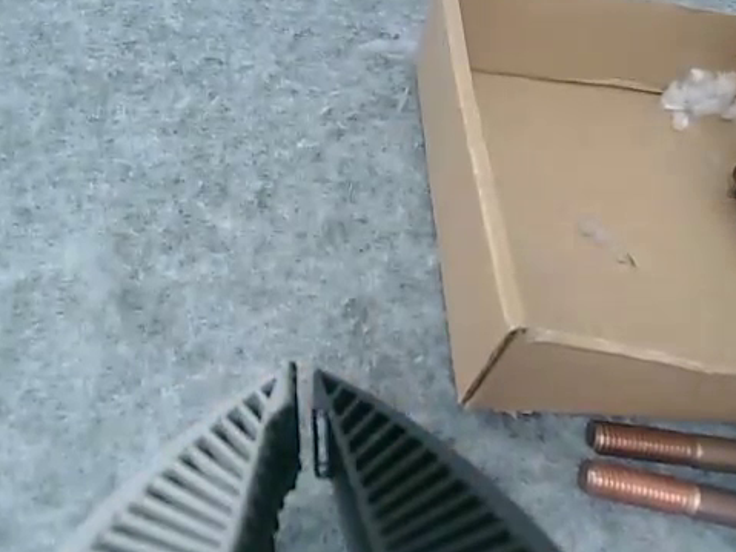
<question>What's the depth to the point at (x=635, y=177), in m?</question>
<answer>about 0.264 metres</answer>
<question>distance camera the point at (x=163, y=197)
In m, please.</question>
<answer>about 0.229 metres</answer>
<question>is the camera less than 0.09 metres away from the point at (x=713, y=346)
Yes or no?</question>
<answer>no</answer>
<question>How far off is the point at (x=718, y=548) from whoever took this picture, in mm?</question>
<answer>about 186 millimetres</answer>
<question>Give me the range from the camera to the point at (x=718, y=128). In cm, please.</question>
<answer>about 28.8 centimetres</answer>
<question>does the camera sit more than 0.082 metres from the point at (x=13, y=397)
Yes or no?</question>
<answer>yes</answer>
